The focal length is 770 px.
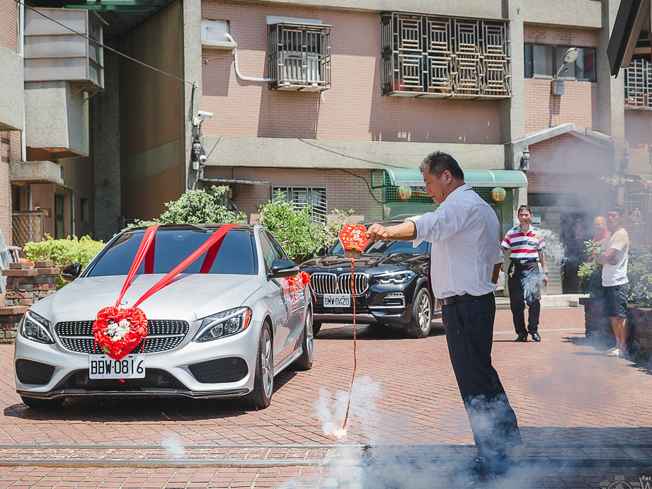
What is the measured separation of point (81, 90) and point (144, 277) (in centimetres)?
1427

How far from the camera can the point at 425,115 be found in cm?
2271

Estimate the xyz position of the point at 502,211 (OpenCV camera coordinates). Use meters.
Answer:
(5.22, -0.99, 23.15)

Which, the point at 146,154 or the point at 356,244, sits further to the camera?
the point at 146,154

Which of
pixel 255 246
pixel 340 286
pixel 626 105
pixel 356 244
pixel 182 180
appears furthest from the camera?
pixel 626 105

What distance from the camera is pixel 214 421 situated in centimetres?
643

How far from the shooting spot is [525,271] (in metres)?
11.6

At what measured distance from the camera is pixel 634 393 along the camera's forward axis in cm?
757

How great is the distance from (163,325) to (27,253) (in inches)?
444

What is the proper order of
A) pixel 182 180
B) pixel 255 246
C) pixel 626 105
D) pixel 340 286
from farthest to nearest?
pixel 626 105, pixel 182 180, pixel 340 286, pixel 255 246

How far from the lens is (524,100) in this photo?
2367 cm

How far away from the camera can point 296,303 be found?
853 cm

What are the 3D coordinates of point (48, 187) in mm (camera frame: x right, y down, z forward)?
(-7733, -1598, 21376)

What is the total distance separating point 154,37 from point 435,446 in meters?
19.0

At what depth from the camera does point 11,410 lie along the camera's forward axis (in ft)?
22.7

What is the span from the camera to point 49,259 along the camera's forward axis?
15.8 meters

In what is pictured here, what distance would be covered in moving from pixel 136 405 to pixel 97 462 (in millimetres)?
2027

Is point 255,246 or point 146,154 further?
point 146,154

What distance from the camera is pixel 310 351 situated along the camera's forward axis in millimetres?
9324

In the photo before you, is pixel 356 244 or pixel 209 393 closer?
pixel 356 244

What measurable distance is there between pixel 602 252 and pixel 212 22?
544 inches

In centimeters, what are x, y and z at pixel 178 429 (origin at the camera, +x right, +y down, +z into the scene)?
(-118, 147, 615)

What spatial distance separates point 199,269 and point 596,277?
6.03 metres
